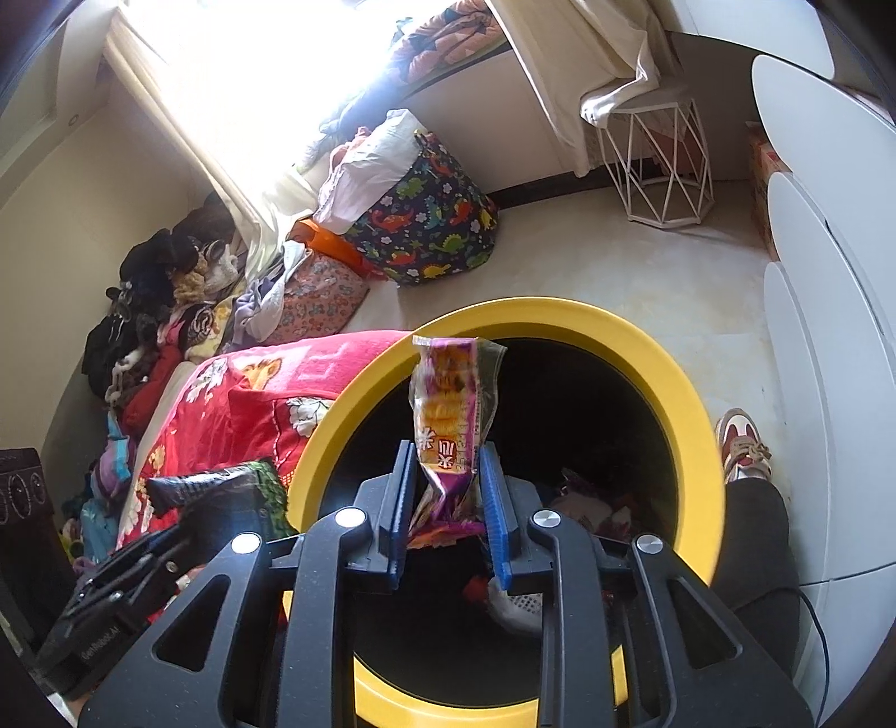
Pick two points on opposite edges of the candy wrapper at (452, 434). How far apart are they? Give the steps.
Physical size ≈ 7.5 cm
Edge pixels: (446, 545), (459, 338)
Apparent size = √((459 - 446)² + (545 - 338)²) = 207 px
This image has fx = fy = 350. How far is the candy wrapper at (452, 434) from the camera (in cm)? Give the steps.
Depth = focal length · physical size / apparent size = 350 · 7.5 / 207 = 12.7 cm
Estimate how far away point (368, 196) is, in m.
0.983
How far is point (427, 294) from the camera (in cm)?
131.6
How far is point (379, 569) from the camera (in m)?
0.067
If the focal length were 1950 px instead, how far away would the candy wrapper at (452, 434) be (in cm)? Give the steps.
Depth = focal length · physical size / apparent size = 1950 · 7.5 / 207 = 70.7 cm
